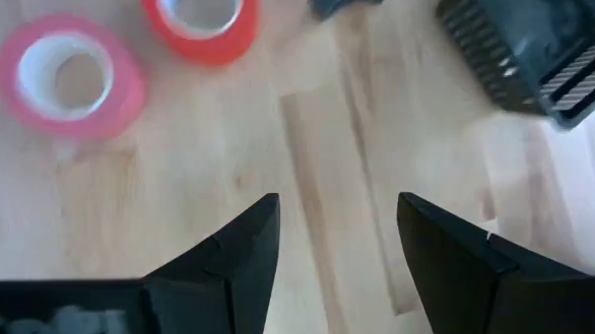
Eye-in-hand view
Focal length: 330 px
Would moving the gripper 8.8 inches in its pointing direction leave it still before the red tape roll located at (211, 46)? No.
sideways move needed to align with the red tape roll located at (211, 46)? 2.6 inches left.
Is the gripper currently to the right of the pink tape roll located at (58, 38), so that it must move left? Yes.
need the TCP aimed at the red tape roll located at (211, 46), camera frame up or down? Up.
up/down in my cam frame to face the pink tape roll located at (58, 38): Up.
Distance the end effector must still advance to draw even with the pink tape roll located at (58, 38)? 3.2 inches.
